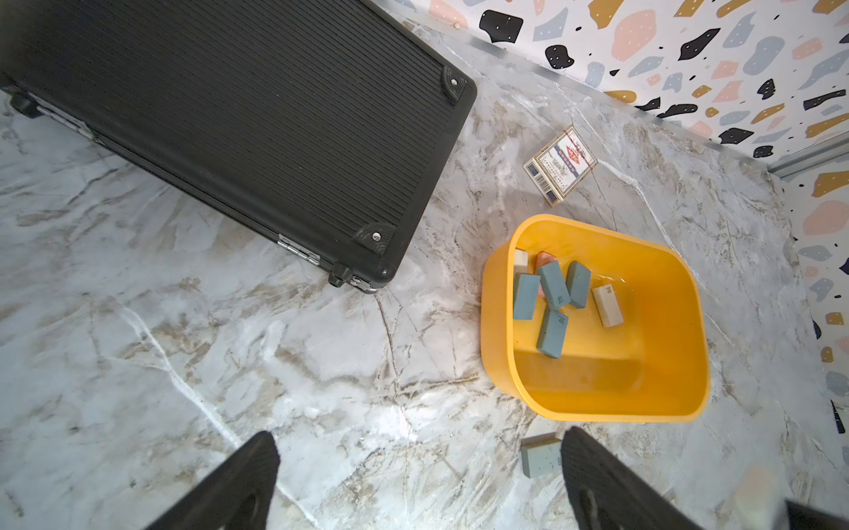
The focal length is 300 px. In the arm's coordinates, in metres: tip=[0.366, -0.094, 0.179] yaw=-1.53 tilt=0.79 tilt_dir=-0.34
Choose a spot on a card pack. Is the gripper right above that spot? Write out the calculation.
Card pack: at (560, 162)
Where the gripper would land: (349, 389)
Offset right in the image ~ 0.230 m
Offset up in the image ~ 0.231 m
Image right, in the arm's axes = (cos(yaw), sin(yaw)) = (cos(-1.53), sin(-1.53)) = (0.041, -0.999)
Image up, in the arm's axes = (-sin(yaw), cos(yaw)) = (0.999, 0.041)
Move = offset right * image right + offset up * image up = 0.230 * (0.041, -0.999) + 0.231 * (0.999, 0.041) = (0.240, -0.220) m
Goal = tip + move = (0.366, -0.094) + (0.240, -0.220) = (0.606, -0.314) m
Distance to move = sqrt(0.240**2 + (-0.220)**2) = 0.326 m
Lined up (within 0.02 m)? 0.326 >= 0.02, so no
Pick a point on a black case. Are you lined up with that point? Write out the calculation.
Black case: at (230, 115)
Where the gripper would land: (349, 389)
Offset right in the image ~ -0.096 m
Offset up in the image ~ 0.173 m
Image right, in the arm's axes = (cos(yaw), sin(yaw)) = (cos(-1.53), sin(-1.53)) = (0.041, -0.999)
Image up, in the arm's axes = (-sin(yaw), cos(yaw)) = (0.999, 0.041)
Move = offset right * image right + offset up * image up = -0.096 * (0.041, -0.999) + 0.173 * (0.999, 0.041) = (0.169, 0.103) m
Goal = tip + move = (0.366, -0.094) + (0.169, 0.103) = (0.535, 0.009) m
Distance to move = sqrt(0.169**2 + 0.103**2) = 0.198 m
Lined up (within 0.02 m)? 0.198 >= 0.02, so no
